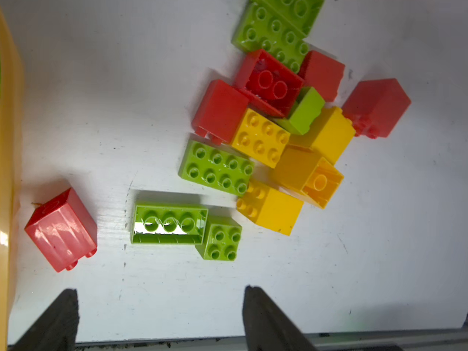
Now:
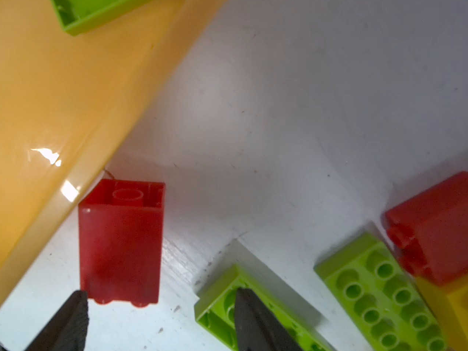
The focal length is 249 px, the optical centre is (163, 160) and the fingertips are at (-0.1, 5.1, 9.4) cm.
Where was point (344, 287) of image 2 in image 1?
[189, 174]
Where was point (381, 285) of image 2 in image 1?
[208, 160]
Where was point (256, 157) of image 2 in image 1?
[110, 141]
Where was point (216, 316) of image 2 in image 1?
[141, 233]
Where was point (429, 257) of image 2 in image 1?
[217, 134]
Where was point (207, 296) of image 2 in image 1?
[132, 227]
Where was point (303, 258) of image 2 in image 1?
[169, 173]
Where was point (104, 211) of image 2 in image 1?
[41, 223]
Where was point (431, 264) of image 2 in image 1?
[219, 136]
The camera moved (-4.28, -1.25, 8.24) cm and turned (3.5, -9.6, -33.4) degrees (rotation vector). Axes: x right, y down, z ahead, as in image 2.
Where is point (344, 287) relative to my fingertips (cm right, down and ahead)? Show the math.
In image 1: (189, 174)
Lens distortion: small
Without the rotation = (189, 174) rotated by (-3.5, 9.6, 33.4) degrees = (213, 214)
Parallax in x = 213 - 344 = -131 px
Pixels from centre = 213 - 163 = 50 px
Depth = (focal length × move right - pixels from centre × move ahead) / parallax = (249 × (-4.28) - 50 × 8.24) / (-131) = (-1065.72 - 412) / (-131) = -1477.72 / (-131) = 11.3 cm
Right of the camera ≈ 8.3 cm
Down from the camera ≈ 5.4 cm
Offset = (right, down, depth) - fingertips = (8.3, 5.4, 11.3) - (-0.1, 5.1, 9.4) = (8.4, 0.3, 1.9) cm
Between the fingers? no
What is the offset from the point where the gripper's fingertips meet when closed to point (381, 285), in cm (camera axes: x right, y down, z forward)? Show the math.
In image 1: (208, 160)
Lens distortion: small
Without the rotation = (208, 160) rotated by (-3.5, 9.6, 33.4) degrees = (238, 213)
Parallax in x = 238 - 381 = -143 px
Pixels from centre = 238 - 163 = 75 px
Depth = (focal length × move right - pixels from centre × move ahead) / parallax = (249 × (-4.28) - 75 × 8.24) / (-143) = (-1065.72 - 618) / (-143) = -1683.72 / (-143) = 11.8 cm
Right of the camera ≈ 10.4 cm
Down from the camera ≈ 5.5 cm
Offset = (right, down, depth) - fingertips = (10.4, 5.5, 11.8) - (-0.1, 5.1, 9.4) = (10.5, 0.4, 2.4) cm
Between the fingers? no
